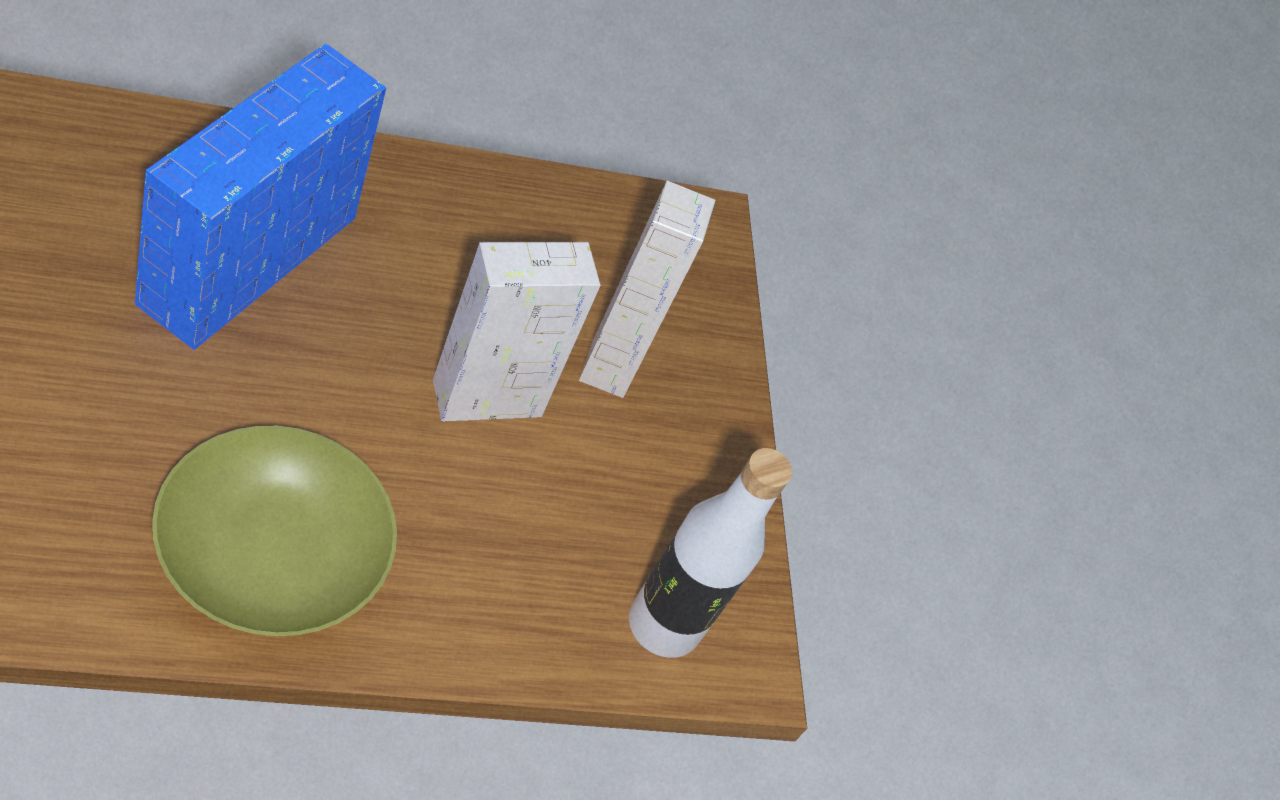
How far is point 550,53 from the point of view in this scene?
2671 mm

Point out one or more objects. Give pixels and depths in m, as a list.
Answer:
- box (647, 287): 1.274 m
- bottle (708, 559): 1.148 m

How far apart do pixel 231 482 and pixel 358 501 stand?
0.308ft

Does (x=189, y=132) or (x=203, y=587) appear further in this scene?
(x=189, y=132)

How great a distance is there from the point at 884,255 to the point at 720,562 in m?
1.565

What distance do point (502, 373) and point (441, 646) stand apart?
0.216 m

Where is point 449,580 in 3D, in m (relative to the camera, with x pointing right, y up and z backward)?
(-0.143, -0.136, -1.242)

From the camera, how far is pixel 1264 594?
2.472 meters

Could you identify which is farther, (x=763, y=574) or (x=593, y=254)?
(x=593, y=254)

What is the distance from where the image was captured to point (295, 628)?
3.795ft

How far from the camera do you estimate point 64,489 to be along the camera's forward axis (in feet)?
3.911

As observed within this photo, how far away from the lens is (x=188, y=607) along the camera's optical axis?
3.837 feet

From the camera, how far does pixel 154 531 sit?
115.5cm

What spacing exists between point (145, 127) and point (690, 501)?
558mm

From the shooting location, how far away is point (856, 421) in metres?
2.426

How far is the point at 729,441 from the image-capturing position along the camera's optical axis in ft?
4.572

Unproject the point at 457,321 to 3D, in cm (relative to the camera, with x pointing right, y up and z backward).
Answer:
(-13.9, 6.0, -126.3)

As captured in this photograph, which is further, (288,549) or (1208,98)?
(1208,98)
